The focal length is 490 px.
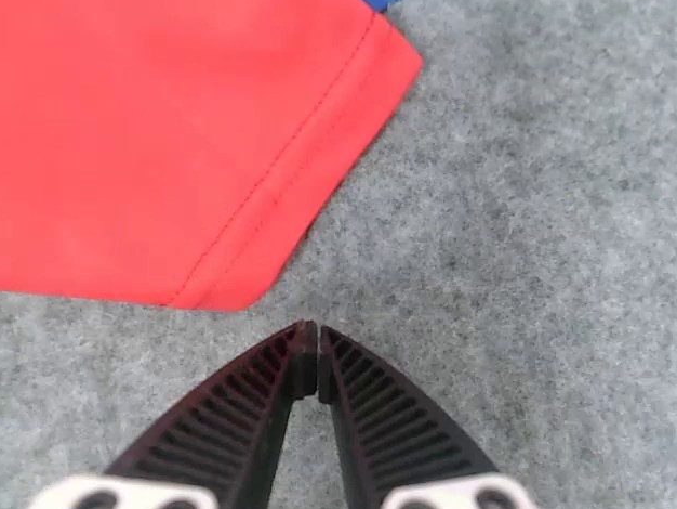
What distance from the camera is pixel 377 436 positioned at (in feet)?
0.289

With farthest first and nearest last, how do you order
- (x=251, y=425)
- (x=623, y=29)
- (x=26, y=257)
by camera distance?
(x=623, y=29) → (x=26, y=257) → (x=251, y=425)

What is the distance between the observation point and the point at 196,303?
5.36 inches

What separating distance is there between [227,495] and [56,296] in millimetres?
94

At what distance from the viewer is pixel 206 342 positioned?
0.138 m

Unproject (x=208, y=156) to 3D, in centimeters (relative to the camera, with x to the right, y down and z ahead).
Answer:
(-3.6, -2.7, 13.7)

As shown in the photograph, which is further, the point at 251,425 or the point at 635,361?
the point at 635,361

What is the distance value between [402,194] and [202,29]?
71 mm

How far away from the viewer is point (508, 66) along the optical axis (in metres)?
0.148

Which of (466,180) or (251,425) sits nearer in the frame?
(251,425)

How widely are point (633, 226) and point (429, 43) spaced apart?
0.082 meters

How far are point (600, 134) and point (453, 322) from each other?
0.072 meters

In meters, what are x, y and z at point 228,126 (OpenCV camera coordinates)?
(-0.031, -0.036, 0.138)

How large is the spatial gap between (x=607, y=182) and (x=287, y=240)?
9.7 centimetres

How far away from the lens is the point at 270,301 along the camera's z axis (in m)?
0.139

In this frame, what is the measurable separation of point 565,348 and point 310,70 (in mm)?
107

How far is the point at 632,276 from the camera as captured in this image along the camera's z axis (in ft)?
0.462

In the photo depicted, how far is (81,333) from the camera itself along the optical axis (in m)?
0.138

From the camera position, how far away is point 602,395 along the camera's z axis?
13.7 cm

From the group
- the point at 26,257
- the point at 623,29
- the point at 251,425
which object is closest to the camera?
the point at 251,425

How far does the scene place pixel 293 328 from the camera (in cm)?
12.5

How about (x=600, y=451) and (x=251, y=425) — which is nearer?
(x=251, y=425)

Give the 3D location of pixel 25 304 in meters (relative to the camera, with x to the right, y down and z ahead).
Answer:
(-0.088, 0.014, 0.139)
